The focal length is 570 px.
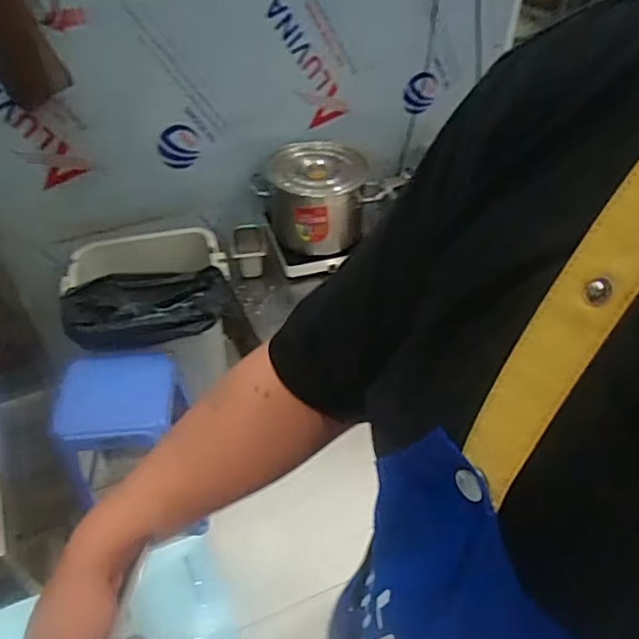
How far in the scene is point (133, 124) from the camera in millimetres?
1551

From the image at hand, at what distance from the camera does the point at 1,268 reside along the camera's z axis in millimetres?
1647

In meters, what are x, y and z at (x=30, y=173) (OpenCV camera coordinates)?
(-0.748, -0.359, 1.550)

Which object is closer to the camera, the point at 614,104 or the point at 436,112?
the point at 614,104

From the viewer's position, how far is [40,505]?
1.49 meters

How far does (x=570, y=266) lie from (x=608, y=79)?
0.237 ft

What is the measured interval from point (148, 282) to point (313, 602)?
0.94 meters

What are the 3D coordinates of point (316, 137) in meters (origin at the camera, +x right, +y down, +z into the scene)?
(-0.009, -0.514, 1.804)

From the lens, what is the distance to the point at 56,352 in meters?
1.79

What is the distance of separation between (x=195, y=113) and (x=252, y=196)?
27.7 centimetres

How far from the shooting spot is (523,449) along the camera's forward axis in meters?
0.22

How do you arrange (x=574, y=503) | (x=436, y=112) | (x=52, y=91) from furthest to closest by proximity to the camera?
1. (x=436, y=112)
2. (x=52, y=91)
3. (x=574, y=503)

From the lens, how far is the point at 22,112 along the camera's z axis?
4.665ft

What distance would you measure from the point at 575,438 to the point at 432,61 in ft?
6.07

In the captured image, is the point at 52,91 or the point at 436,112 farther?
the point at 436,112

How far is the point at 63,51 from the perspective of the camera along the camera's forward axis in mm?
1400

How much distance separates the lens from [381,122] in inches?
74.17

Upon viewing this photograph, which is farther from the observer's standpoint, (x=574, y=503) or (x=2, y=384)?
(x=2, y=384)

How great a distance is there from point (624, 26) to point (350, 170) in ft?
4.71

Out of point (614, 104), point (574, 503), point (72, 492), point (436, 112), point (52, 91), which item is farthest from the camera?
point (436, 112)

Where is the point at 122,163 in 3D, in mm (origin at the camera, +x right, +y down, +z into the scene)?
(-529, -399, 1616)

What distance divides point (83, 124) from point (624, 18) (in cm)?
149.3

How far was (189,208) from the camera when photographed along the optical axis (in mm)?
1725
